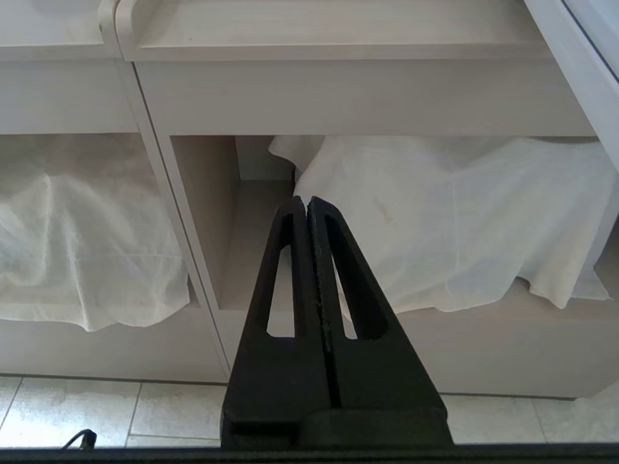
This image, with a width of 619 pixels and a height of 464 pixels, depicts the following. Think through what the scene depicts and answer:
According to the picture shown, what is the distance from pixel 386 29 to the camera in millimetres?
384

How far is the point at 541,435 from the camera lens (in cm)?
99.1

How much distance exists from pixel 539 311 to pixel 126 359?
0.840m

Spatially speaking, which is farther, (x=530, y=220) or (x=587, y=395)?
(x=587, y=395)

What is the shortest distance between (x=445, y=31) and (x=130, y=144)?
533 mm

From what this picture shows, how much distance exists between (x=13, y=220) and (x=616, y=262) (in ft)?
3.584

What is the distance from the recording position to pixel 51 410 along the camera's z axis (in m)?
0.998

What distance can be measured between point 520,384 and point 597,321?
0.293 m

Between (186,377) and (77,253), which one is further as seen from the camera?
(186,377)

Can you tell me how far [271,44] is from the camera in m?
0.368

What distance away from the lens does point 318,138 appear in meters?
0.599

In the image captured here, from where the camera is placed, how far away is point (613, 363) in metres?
0.899

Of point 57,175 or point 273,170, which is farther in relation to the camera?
point 273,170

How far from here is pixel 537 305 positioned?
0.779m

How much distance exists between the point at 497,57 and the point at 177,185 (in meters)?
0.365

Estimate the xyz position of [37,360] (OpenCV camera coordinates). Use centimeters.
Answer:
(-64.3, 30.4, 93.9)

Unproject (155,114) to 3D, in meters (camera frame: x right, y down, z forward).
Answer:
(-0.162, -0.124, 0.432)

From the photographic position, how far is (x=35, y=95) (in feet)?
1.339

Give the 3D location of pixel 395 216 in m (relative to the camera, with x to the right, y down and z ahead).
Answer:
(0.132, -0.024, 0.672)

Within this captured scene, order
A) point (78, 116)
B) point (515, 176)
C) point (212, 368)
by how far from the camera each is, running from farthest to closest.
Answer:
1. point (212, 368)
2. point (515, 176)
3. point (78, 116)

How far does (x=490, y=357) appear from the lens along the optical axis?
881mm

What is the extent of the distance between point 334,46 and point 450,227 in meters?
0.398

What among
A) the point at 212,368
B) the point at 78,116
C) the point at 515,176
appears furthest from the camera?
the point at 212,368
